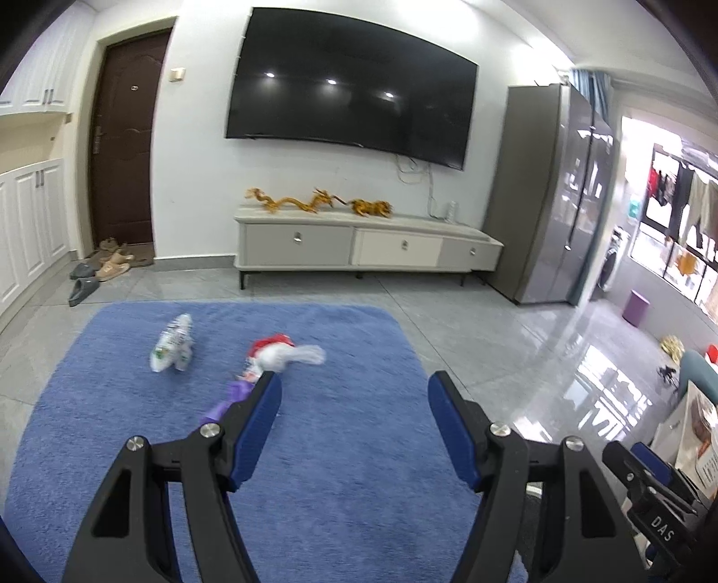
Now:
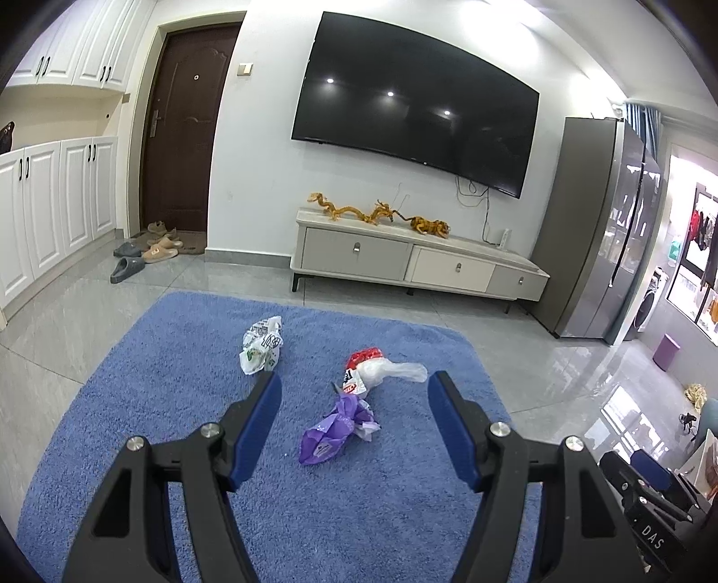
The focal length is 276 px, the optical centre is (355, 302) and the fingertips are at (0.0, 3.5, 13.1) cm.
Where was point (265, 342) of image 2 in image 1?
[172, 340]
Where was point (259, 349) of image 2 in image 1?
[166, 347]
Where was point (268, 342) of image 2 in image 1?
[174, 339]
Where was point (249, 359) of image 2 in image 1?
[159, 358]
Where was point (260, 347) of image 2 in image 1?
[167, 345]
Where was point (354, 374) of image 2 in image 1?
[255, 362]
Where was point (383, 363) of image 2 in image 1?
[281, 348]
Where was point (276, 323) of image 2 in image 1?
[184, 321]
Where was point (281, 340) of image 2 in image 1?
[187, 336]
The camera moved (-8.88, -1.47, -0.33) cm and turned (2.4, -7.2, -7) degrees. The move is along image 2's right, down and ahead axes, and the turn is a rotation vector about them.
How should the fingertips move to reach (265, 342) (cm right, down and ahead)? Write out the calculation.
In image 1: (172, 340)
Lens distortion: too large to triangulate
Depth ≈ 31.7 cm
Right of the camera ≈ -10.8 cm
Down from the camera ≈ 4.9 cm
Offset = (right, down, depth) − fingertips = (-10.8, 4.9, 31.7) − (0.0, 3.5, 13.1) = (-10.8, 1.4, 18.6) cm
Between the fingers? no
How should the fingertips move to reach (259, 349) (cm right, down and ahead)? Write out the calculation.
In image 1: (166, 347)
Lens distortion: too large to triangulate
Depth ≈ 30.9 cm
Right of the camera ≈ -11.4 cm
Down from the camera ≈ 5.6 cm
Offset = (right, down, depth) − fingertips = (-11.4, 5.6, 30.9) − (0.0, 3.5, 13.1) = (-11.4, 2.1, 17.8) cm
Between the fingers? no
